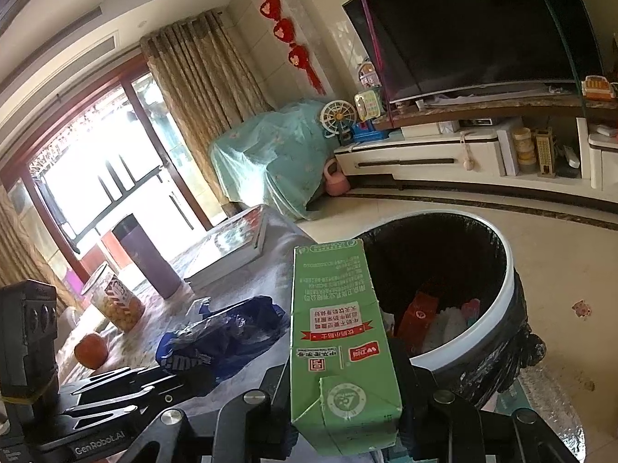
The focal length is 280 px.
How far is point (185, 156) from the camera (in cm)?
208.1
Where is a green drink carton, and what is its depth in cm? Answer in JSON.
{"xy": [345, 397], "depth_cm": 6.9}
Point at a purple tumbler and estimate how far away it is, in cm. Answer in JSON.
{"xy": [128, 231], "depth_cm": 42.7}
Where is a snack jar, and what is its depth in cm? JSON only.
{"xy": [121, 306], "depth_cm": 46.5}
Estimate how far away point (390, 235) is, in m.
0.303
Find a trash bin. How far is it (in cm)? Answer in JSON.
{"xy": [453, 256], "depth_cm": 28.2}
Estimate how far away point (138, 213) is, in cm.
266.6
